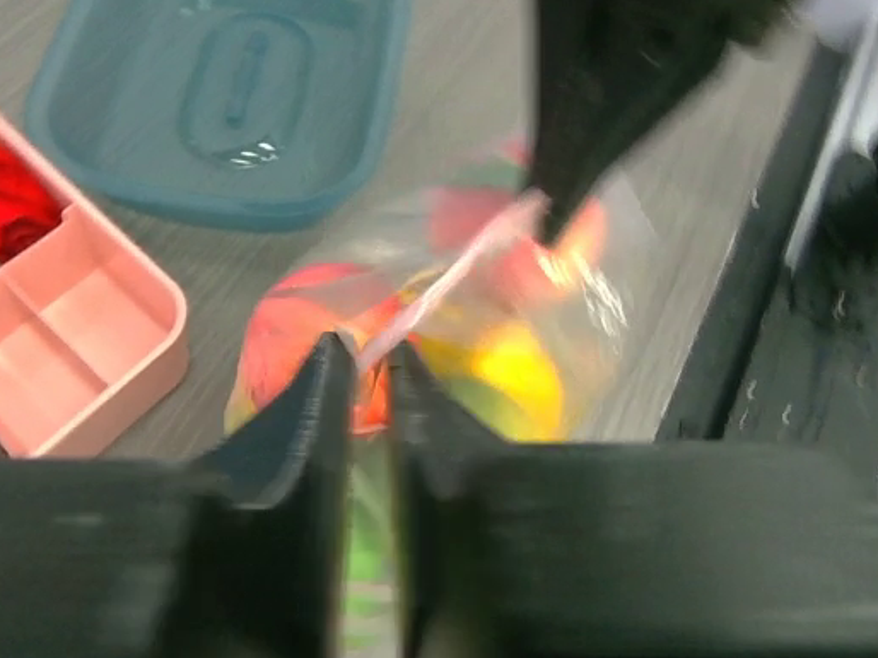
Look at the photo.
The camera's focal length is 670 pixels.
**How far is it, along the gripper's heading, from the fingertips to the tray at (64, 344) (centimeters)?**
16.9cm

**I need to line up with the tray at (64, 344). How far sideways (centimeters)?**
21.1cm to the left

